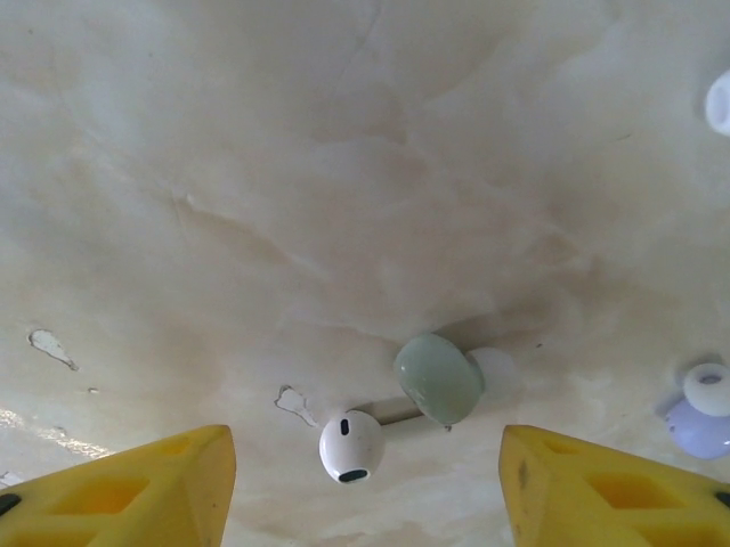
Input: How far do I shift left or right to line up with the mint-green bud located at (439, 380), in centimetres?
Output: Right: 1.4 cm.
